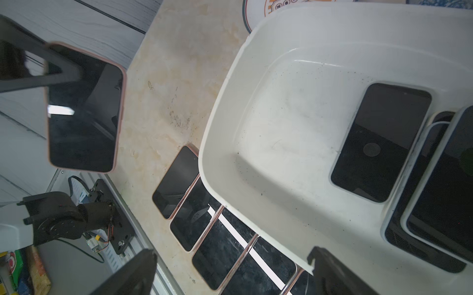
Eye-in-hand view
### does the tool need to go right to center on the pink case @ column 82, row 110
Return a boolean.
false

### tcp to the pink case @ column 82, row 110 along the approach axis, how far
around 132 millimeters

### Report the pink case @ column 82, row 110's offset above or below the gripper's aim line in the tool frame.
up by 44 millimeters

